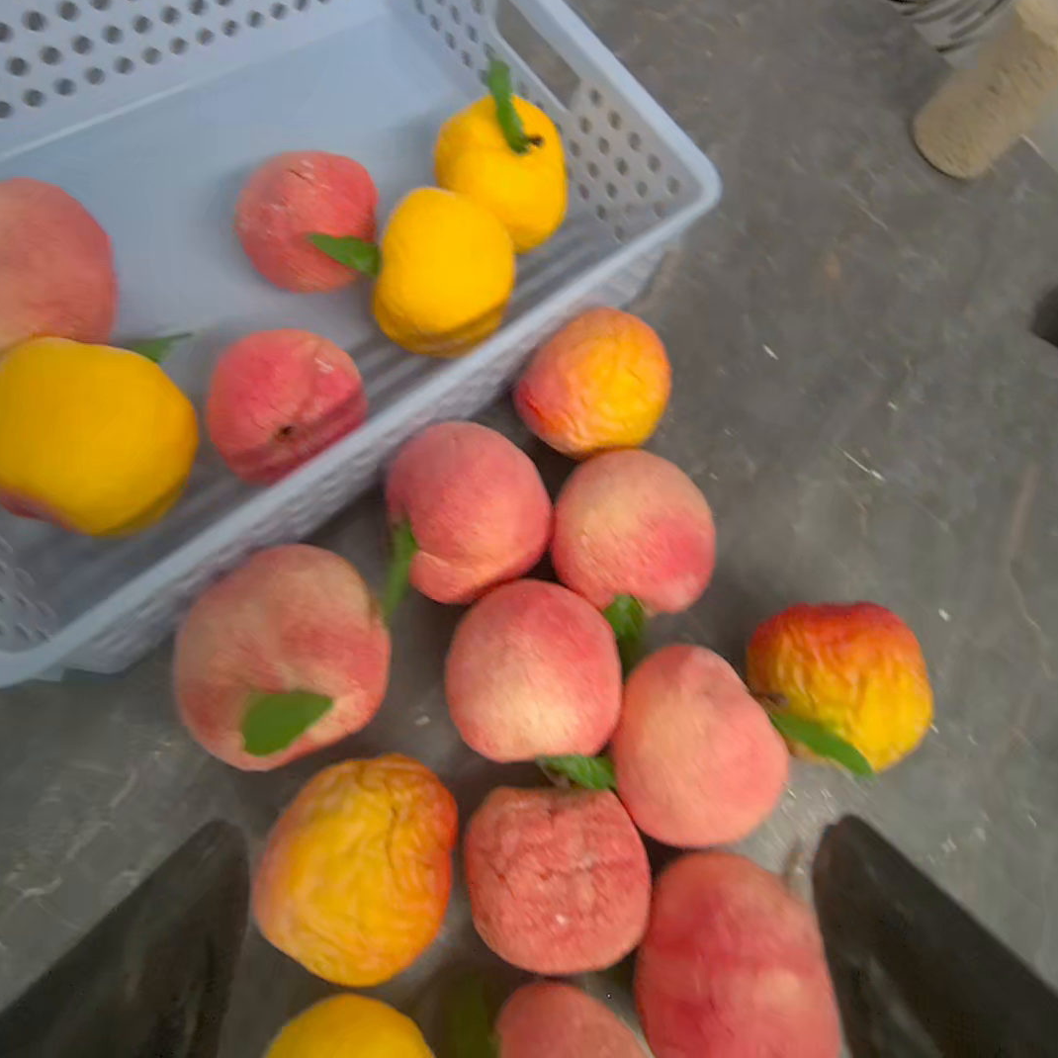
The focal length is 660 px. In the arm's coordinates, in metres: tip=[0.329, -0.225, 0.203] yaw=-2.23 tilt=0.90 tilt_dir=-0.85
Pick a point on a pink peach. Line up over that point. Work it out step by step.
Pink peach: pixel (288, 404)
Where the gripper would land: (429, 807)
Gap right in the picture: about -0.063 m
Gap up in the picture: about 0.135 m
Picture right, in the arm's axes = (cos(yaw), sin(yaw)) = (cos(-2.23), sin(-2.23)) = (-0.612, -0.790)
Picture up, in the arm's axes = (-sin(yaw), cos(yaw)) = (0.790, -0.612)
Move = gap right * picture right + gap up * picture up = -0.063 * (-0.612, -0.790) + 0.135 * (0.790, -0.612) = (0.145, -0.033) m
Target = tip + move = (0.329, -0.225) + (0.145, -0.033) = (0.474, -0.258) m
Distance to move = sqrt(0.145^2 + (-0.033)^2) = 0.149 m
Lined up before the move (within 0.02 m)? 0.149 >= 0.02, so no
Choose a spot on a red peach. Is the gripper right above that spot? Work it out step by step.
Red peach: pixel (17, 252)
Where the gripper would land: (429, 807)
Gap right in the picture: about -0.164 m
Gap up in the picture: about 0.179 m
Picture right, in the arm's axes = (cos(yaw), sin(yaw)) = (cos(-2.23), sin(-2.23)) = (-0.612, -0.790)
Picture up, in the arm's axes = (-sin(yaw), cos(yaw)) = (0.790, -0.612)
Move = gap right * picture right + gap up * picture up = -0.164 * (-0.612, -0.790) + 0.179 * (0.790, -0.612) = (0.242, 0.020) m
Target = tip + move = (0.329, -0.225) + (0.242, 0.020) = (0.571, -0.205) m
Distance to move = sqrt(0.242^2 + 0.020^2) = 0.243 m
Lined up (within 0.02 m)? 0.243 >= 0.02, so no
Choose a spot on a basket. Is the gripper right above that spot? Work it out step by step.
Basket: pixel (234, 22)
Where the gripper would land: (429, 807)
Gap right in the picture: about -0.121 m
Gap up in the picture: about 0.358 m
Picture right, in the arm's axes = (cos(yaw), sin(yaw)) = (cos(-2.23), sin(-2.23)) = (-0.612, -0.790)
Picture up, in the arm's axes = (-sin(yaw), cos(yaw)) = (0.790, -0.612)
Move = gap right * picture right + gap up * picture up = -0.121 * (-0.612, -0.790) + 0.358 * (0.790, -0.612) = (0.357, -0.124) m
Target = tip + move = (0.329, -0.225) + (0.357, -0.124) = (0.686, -0.349) m
Distance to move = sqrt(0.357^2 + (-0.124)^2) = 0.378 m
Lined up (within 0.02 m)? 0.378 >= 0.02, so no
